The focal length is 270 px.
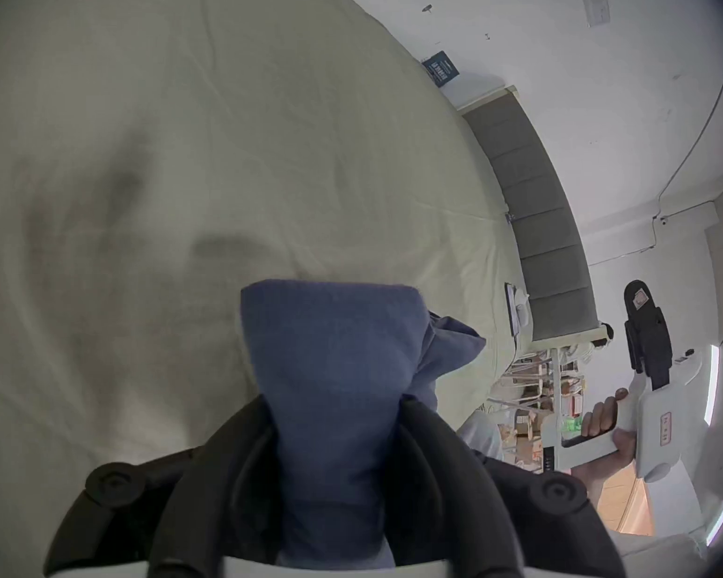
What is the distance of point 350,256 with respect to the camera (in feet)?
0.676

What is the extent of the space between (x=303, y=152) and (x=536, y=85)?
5.118 feet

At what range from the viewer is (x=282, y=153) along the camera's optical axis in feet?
0.546

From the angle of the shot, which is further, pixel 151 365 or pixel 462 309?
pixel 462 309

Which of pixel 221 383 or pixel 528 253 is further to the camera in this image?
pixel 528 253

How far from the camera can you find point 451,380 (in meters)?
0.337

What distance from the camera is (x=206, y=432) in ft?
0.329

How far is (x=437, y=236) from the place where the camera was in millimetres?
358

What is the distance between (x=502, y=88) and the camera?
953 mm

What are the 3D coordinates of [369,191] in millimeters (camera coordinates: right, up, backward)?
(8, 94, -243)

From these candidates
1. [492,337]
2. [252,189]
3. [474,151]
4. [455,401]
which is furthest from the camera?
[474,151]

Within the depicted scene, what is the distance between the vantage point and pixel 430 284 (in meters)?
0.312

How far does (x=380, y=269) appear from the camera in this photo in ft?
0.768

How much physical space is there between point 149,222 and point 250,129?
0.315 feet

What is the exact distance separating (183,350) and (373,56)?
55.5 centimetres

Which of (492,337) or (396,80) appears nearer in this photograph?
(396,80)

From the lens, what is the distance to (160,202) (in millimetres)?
100

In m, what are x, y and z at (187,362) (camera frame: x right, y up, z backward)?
(-0.079, -0.035, -0.102)

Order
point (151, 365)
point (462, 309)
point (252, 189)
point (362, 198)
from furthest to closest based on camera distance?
point (462, 309)
point (362, 198)
point (252, 189)
point (151, 365)

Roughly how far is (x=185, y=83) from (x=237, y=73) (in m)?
0.050

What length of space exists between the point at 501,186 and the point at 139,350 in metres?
1.222

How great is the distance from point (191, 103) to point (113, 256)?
0.347 ft

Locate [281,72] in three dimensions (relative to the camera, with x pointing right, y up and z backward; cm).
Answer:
(-6.8, 19.4, -17.7)
